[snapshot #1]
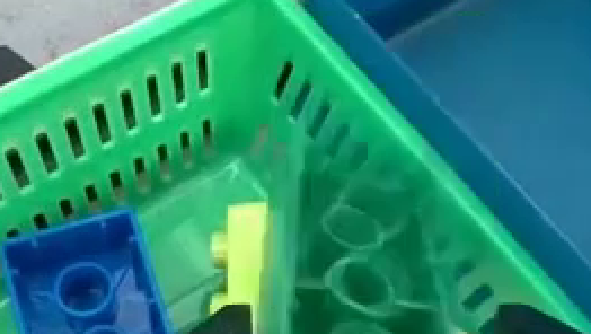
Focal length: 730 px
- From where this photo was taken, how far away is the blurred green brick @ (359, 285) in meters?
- Roughly 0.138 meters.
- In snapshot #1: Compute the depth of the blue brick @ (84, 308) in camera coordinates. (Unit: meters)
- It's about 0.165 meters away.
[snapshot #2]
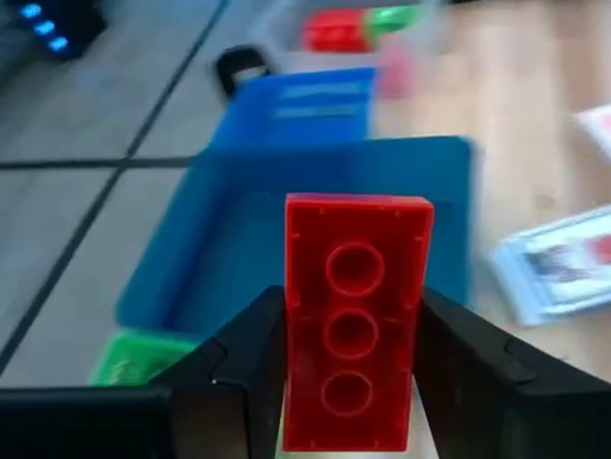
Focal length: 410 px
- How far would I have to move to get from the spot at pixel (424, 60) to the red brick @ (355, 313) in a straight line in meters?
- About 0.440 meters, straight-line.
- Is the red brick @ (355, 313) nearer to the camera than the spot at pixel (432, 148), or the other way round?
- The red brick @ (355, 313), it seems.
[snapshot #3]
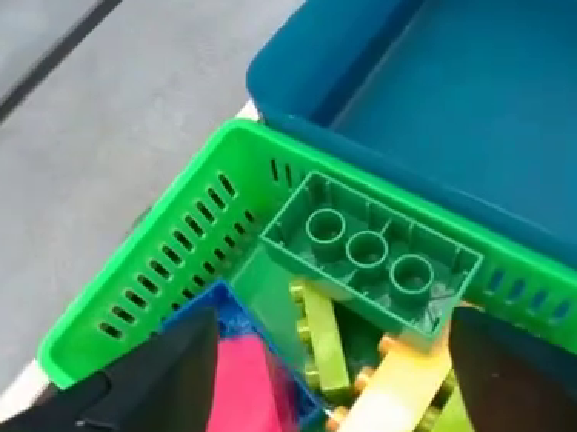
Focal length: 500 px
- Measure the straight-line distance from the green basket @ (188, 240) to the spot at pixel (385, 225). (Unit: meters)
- Around 0.079 meters.
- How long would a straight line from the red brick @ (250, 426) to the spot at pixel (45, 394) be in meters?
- 0.107 meters or so.
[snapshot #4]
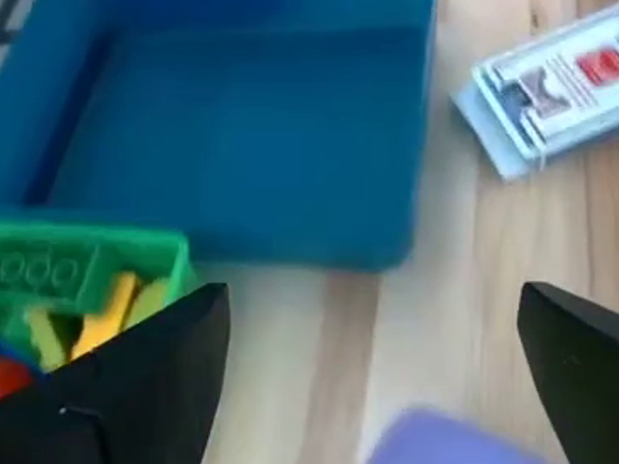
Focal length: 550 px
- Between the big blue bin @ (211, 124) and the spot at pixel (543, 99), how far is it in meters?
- Somewhere around 0.200 meters.
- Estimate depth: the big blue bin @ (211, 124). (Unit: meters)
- Depth: 0.354 meters.
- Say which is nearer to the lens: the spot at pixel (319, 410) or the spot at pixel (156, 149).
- I'd say the spot at pixel (319, 410).
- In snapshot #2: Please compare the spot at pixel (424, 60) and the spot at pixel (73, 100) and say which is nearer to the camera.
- The spot at pixel (424, 60), I think.
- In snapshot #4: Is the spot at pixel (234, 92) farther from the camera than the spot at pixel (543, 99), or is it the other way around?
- The spot at pixel (234, 92) is more distant.
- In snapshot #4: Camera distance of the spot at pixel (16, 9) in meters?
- 1.988 meters.
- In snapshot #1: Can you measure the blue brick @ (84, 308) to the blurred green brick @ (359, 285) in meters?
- roughly 0.067 meters
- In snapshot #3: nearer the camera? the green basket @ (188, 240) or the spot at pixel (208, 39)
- The green basket @ (188, 240) is closer to the camera.
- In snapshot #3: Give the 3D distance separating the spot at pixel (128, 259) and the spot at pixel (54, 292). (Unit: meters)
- Estimated: 1.253 meters.
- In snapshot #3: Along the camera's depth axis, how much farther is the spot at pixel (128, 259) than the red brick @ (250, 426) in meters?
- My estimate is 0.040 meters.
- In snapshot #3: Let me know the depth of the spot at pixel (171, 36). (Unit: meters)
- Approximately 1.648 meters.
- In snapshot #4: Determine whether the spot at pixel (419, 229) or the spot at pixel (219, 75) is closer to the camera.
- The spot at pixel (419, 229), it seems.
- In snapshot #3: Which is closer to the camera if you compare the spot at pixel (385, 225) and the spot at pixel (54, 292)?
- I'd say the spot at pixel (385, 225).
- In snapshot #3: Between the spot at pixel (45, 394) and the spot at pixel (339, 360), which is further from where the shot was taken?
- The farther one is the spot at pixel (45, 394).
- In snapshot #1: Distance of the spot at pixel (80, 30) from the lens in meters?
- It's 1.302 meters away.
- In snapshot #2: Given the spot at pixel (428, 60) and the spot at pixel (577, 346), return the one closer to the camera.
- I'd say the spot at pixel (577, 346).
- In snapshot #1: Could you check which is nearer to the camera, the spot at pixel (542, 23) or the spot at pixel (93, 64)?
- The spot at pixel (93, 64), by the look of it.
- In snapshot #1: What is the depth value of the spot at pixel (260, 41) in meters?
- About 0.180 meters.
